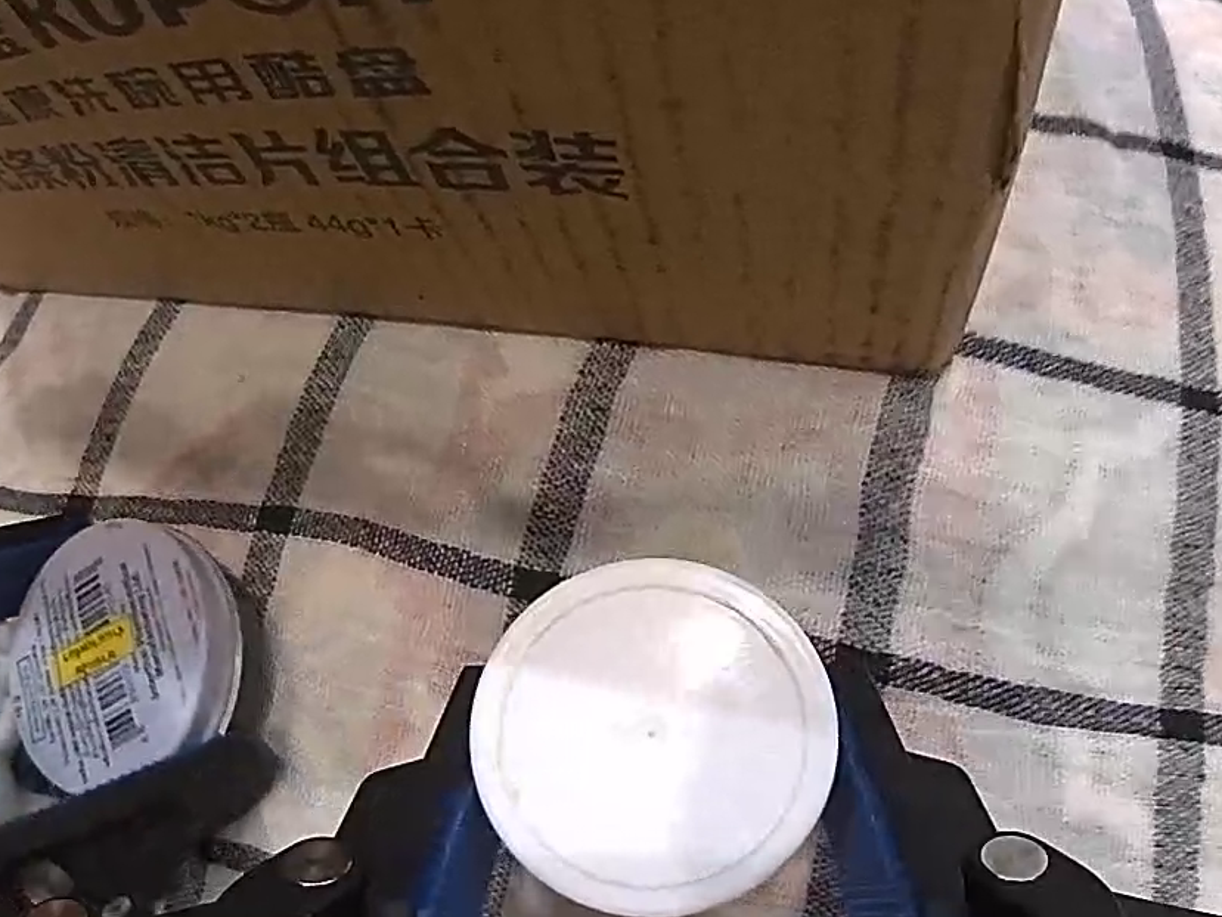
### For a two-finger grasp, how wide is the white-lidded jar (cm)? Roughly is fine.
4 centimetres

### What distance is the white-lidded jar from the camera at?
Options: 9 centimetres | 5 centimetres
9 centimetres

